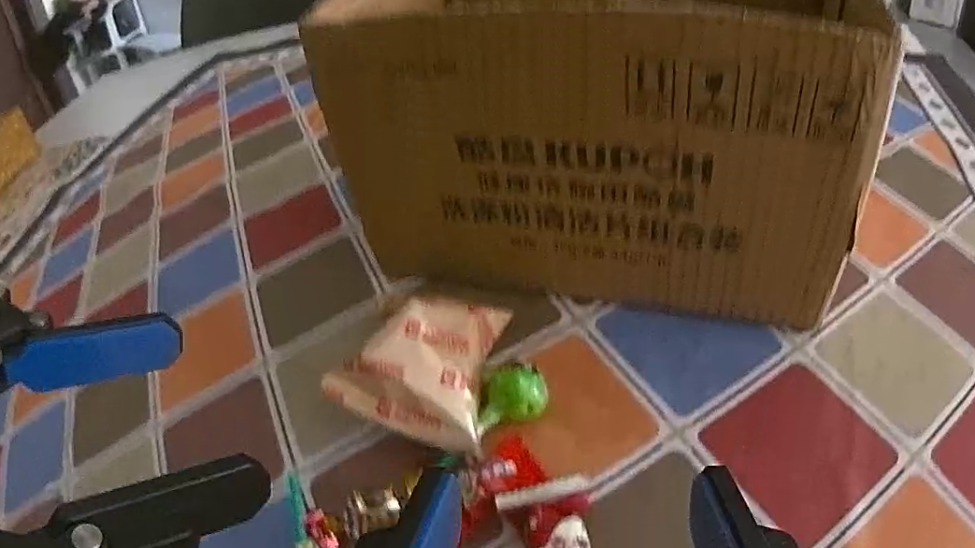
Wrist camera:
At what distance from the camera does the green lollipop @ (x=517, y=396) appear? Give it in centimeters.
Depth: 22.6cm.
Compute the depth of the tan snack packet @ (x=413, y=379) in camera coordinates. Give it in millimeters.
Approximately 219mm.
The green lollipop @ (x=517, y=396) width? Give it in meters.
Somewhere near 0.027m.
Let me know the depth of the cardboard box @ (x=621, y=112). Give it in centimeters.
It's about 19.5cm away.
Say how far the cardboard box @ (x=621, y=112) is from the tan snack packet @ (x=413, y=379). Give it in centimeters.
I'd say 12.7cm.
